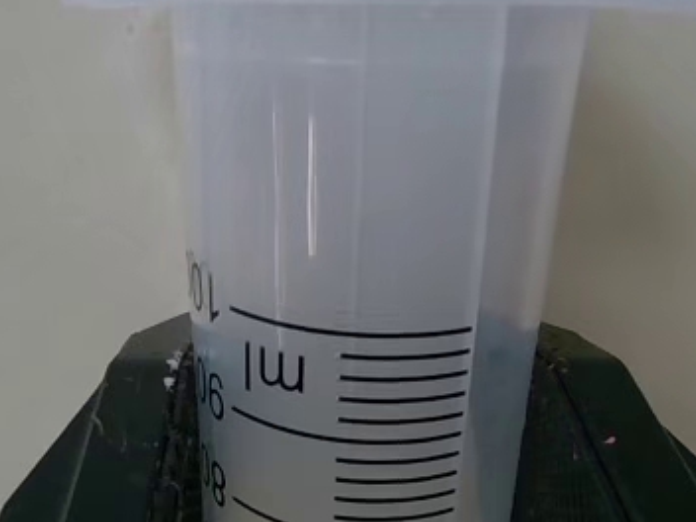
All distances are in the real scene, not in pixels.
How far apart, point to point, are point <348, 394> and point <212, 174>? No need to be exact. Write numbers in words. one inch
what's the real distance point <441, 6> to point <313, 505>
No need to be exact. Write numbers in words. two inches
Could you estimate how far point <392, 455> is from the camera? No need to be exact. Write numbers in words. three inches
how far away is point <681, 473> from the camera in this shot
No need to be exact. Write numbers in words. three inches
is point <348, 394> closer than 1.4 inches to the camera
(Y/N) N
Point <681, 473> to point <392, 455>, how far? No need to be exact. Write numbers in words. one inch
